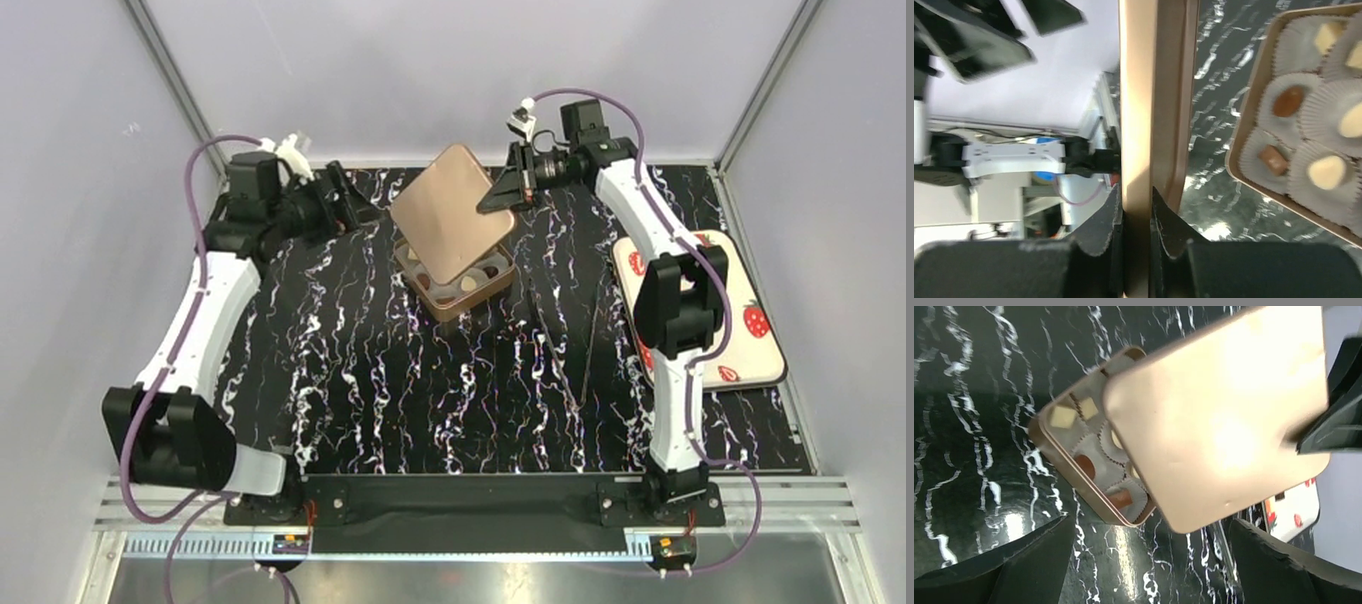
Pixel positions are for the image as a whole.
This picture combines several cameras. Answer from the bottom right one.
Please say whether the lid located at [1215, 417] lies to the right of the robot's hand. Yes
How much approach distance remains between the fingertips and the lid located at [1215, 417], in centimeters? 12.6 cm
